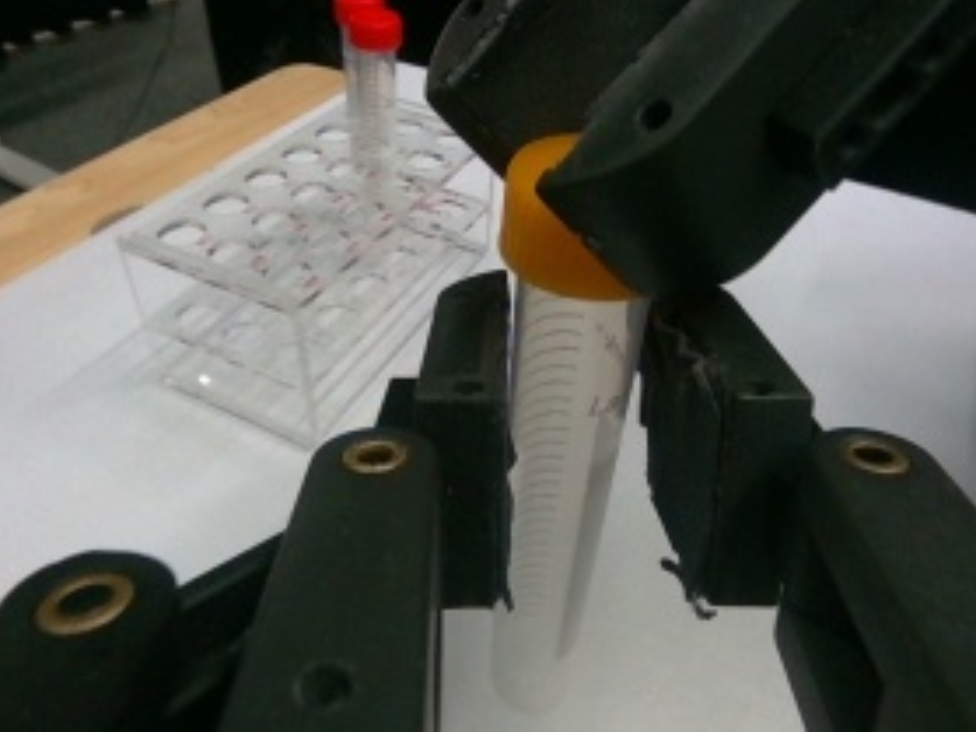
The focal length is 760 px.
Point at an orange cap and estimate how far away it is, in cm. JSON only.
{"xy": [543, 236], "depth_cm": 7.3}
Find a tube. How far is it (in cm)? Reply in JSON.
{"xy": [561, 471], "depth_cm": 9.3}
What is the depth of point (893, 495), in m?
0.07
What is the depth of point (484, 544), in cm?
7.8
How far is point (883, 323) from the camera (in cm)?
37.7
